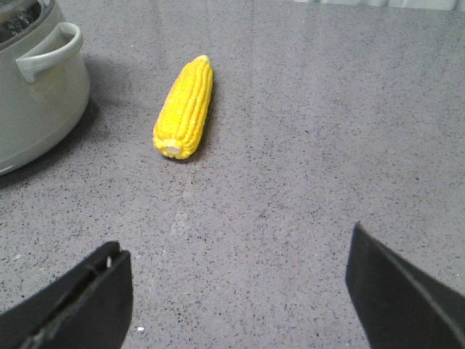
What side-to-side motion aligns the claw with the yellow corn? left by 2.3 inches
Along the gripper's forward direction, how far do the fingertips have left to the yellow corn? 10.2 inches
